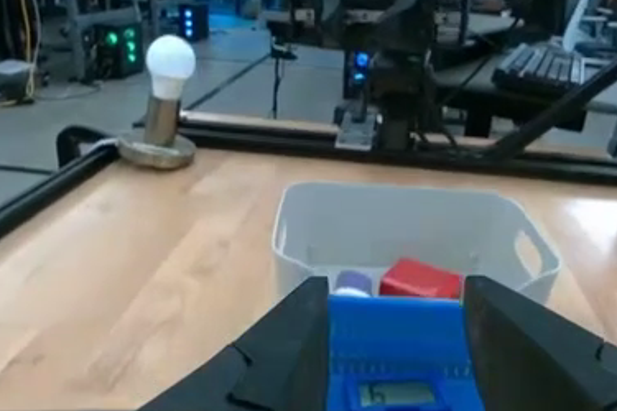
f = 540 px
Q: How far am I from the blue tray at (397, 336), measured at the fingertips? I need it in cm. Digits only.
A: 24.5
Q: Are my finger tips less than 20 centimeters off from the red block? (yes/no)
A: no
